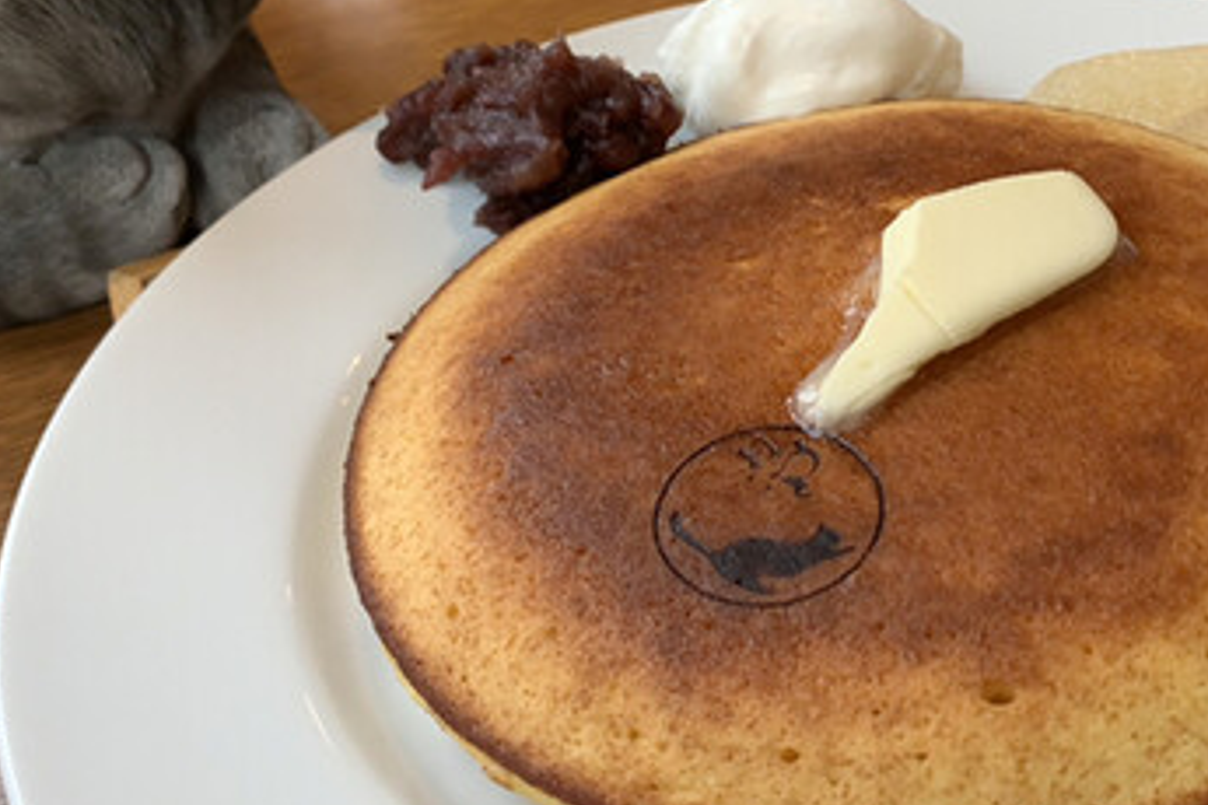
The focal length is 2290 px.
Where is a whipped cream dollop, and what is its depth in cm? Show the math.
Position in the image: (803, 47)
Endpoints: (656, 61), (954, 36)
Apparent size = sqrt((954 - 656)^2 + (61 - 36)^2) = 299 px
Real size ≈ 5.3 cm
Distance = focal length * real size / apparent size = 2290 * 5.3 / 299 = 40.6 cm
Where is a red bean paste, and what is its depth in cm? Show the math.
Position in the image: (530, 127)
Endpoints: (376, 138), (677, 113)
Apparent size = sqrt((677 - 376)^2 + (138 - 113)^2) = 302 px
Real size ≈ 5.3 cm
Distance = focal length * real size / apparent size = 2290 * 5.3 / 302 = 40.2 cm
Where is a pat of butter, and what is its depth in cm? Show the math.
Position in the image: (957, 281)
Endpoints: (793, 411), (1087, 183)
Apparent size = sqrt((1087 - 793)^2 + (411 - 183)^2) = 372 px
Real size ≈ 5.4 cm
Distance = focal length * real size / apparent size = 2290 * 5.4 / 372 = 33.2 cm
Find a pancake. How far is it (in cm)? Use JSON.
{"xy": [926, 544], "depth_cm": 30.8}
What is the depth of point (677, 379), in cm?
33.3
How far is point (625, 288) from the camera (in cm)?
35.1
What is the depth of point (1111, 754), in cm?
29.2
